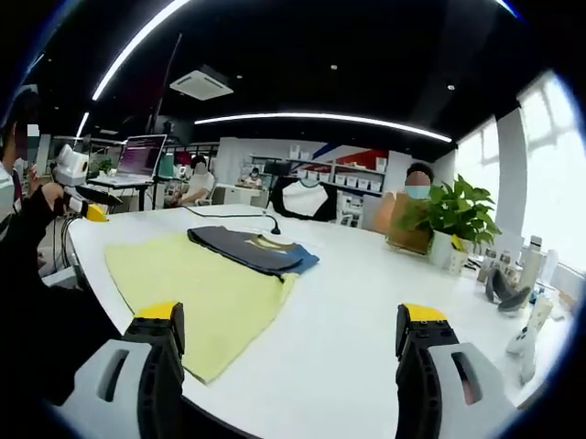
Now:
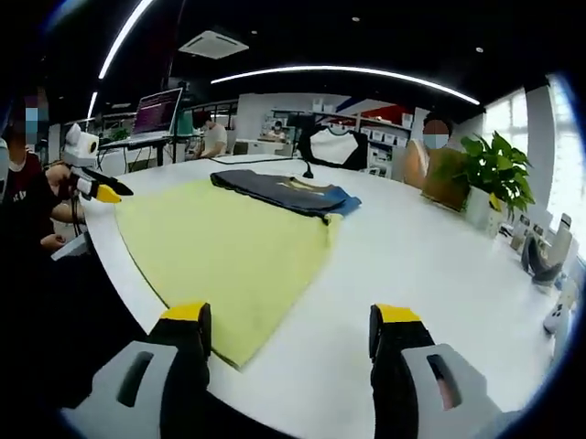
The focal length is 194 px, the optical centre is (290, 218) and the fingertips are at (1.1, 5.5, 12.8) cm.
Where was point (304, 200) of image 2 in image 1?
[266, 259]
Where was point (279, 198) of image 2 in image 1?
[245, 258]
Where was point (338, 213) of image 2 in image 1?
[294, 272]
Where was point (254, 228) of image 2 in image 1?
[221, 285]
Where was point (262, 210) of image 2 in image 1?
[228, 268]
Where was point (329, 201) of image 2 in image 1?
[288, 260]
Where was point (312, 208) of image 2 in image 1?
[271, 269]
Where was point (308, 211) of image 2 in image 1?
[267, 271]
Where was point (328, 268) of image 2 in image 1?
[278, 319]
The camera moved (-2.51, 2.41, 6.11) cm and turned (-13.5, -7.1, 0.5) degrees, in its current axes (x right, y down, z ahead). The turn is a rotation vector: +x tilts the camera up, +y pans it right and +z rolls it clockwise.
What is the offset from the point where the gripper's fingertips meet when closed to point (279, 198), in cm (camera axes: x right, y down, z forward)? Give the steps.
Same point in image 1: (245, 258)
Lens distortion: too large to triangulate
Estimated depth: about 35.9 cm
Right of the camera = (x - centre x) * depth / focal length = (279 - 290) * 35.9 / 194 = -2.0 cm
Down from the camera = (y - centre y) * depth / focal length = (198 - 218) * 35.9 / 194 = -3.7 cm
Offset = (right, down, depth) - fingertips = (-2.0, -3.7, 35.9) - (1.1, 5.5, 12.8) = (-3.1, -9.2, 23.1) cm
Would closing now pinch that exact spot? no
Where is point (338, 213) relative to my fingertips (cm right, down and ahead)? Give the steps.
Same point in image 1: (294, 272)
Lens distortion: small
Corrected for the turn = (294, 272) rotated by (13.5, 7.1, -0.5) degrees = (318, 225)
Shift in x = 318 - 338 = -20 px
Pixels from centre = 318 - 290 = 28 px
Depth = (focal length * move right - pixels from centre * move ahead) / shift = (194 * (-2.51) - 28 * 6.11) / (-20) = (-486.94 - 171.08) / (-20) = -658.02 / (-20) = 32.9 cm
Right of the camera = (x - centre x) * depth / focal length = (338 - 290) * 32.9 / 194 = 8.1 cm
Down from the camera = (y - centre y) * depth / focal length = (213 - 218) * 32.9 / 194 = -0.8 cm
Offset = (right, down, depth) - fingertips = (8.1, -0.8, 32.9) - (1.1, 5.5, 12.8) = (7.0, -6.3, 20.1) cm
Would closing now pinch that exact spot? no
